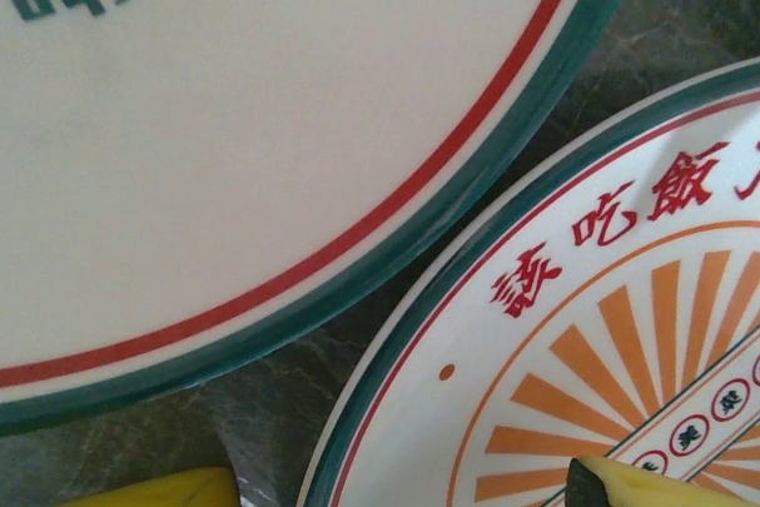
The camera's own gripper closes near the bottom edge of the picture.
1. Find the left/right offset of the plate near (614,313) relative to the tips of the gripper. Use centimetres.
4.1 centimetres to the right
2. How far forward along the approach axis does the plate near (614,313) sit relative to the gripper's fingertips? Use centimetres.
1.6 centimetres
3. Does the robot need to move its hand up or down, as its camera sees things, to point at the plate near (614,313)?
up
